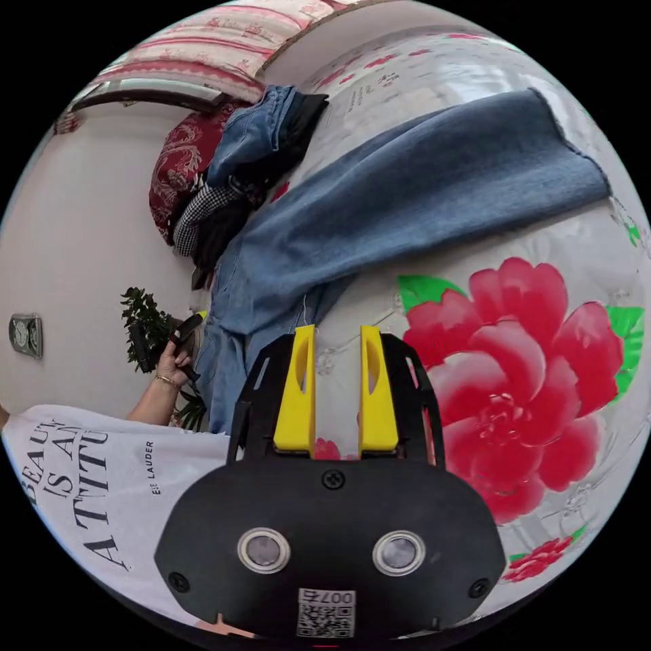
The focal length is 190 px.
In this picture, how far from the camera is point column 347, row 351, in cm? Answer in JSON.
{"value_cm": 25.3}
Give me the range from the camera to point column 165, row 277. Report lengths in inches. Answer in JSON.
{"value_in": 55.9}
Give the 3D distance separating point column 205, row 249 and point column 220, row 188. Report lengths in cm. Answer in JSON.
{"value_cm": 35.3}
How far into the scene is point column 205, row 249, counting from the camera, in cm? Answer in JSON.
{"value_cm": 83.9}
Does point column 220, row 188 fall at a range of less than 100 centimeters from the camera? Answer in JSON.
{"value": true}
